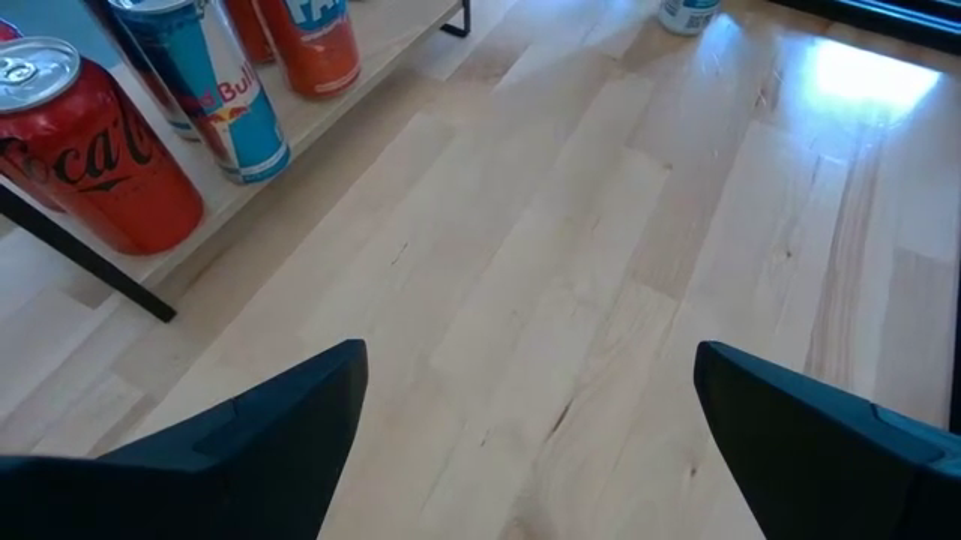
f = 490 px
Someone behind the camera has a finger on the red can at (256, 36). Should I tell them to slide it left or right to reach the silver lid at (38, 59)?
left

Should someone behind the camera, looking the same way, grab the blue can at (182, 29) with their right or left hand if they want to reach across their body?
right

Would sliding the silver lid rightward in the image start closing the horizontal gap to the red can at (256, 36)?
yes

Suppose one were moved onto the camera's line of sight to the other, both keeping their distances. Which of the red can at (256, 36) or the blue can at (182, 29) would be blocked?
the red can

